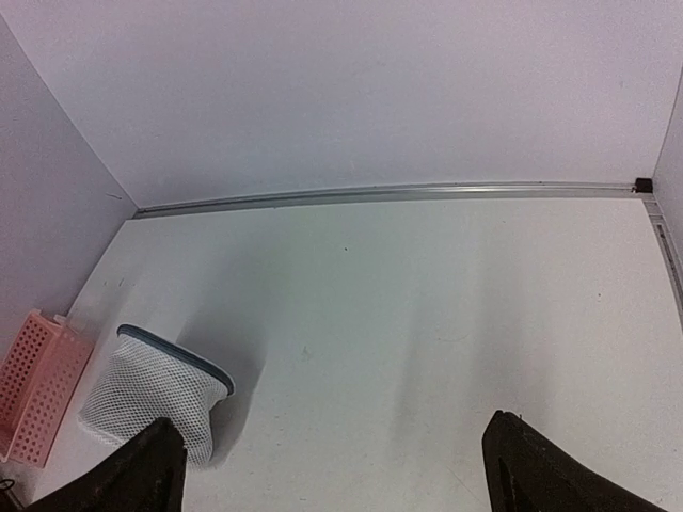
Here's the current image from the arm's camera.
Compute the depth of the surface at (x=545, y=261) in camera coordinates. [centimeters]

42.1

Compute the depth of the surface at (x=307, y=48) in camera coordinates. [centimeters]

46.7

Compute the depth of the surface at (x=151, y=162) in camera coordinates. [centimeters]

74.1

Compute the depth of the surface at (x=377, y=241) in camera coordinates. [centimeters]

53.3

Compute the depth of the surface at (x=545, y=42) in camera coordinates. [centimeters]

36.2

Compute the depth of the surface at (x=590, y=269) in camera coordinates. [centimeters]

39.0

